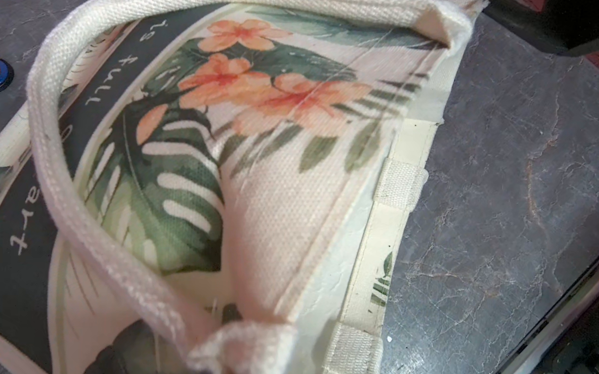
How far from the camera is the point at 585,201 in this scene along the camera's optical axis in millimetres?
451

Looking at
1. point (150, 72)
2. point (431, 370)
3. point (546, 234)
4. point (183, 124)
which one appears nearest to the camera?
point (183, 124)

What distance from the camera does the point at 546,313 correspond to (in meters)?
0.394

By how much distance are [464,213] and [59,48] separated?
1.323ft

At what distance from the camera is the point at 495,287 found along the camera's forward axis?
39.0 centimetres

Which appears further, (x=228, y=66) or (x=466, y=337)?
(x=466, y=337)

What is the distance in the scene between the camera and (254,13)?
0.540 feet

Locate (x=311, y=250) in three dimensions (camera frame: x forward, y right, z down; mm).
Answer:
(86, 2, 15)

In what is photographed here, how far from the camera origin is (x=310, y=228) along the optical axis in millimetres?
89

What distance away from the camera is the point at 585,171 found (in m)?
0.466

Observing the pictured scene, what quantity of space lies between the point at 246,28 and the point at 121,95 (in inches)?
2.50

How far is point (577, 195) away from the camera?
1.482 feet

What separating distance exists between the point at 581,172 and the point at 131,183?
52.3cm

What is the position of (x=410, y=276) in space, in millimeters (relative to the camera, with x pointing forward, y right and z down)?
(372, 107, 84)

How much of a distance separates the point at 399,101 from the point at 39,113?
0.151 meters

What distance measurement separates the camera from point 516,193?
43.4cm

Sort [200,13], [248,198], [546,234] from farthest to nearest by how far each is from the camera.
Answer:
1. [546,234]
2. [200,13]
3. [248,198]

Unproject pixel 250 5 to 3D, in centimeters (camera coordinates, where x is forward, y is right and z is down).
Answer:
(17.0, -2.6, -8.8)

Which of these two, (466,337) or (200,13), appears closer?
(200,13)

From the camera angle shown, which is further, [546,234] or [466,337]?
[546,234]

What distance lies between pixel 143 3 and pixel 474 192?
38.6 cm

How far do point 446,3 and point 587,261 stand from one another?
0.388 m

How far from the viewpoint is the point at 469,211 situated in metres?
0.412
